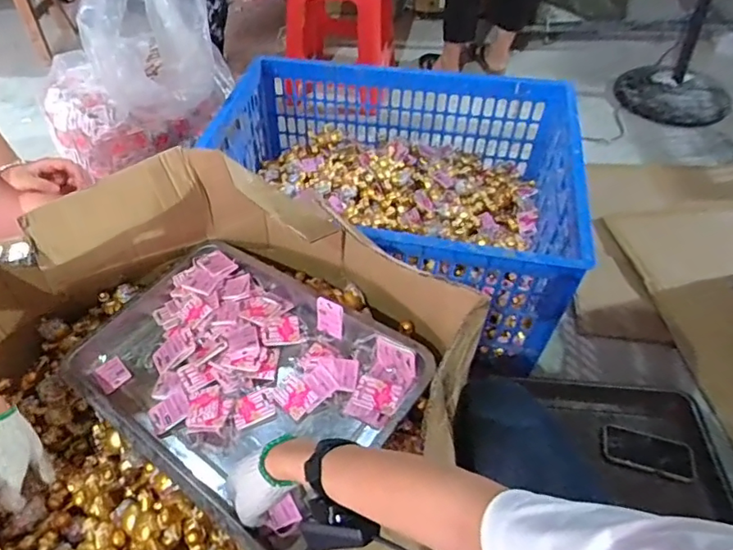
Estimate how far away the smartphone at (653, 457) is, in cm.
106.5
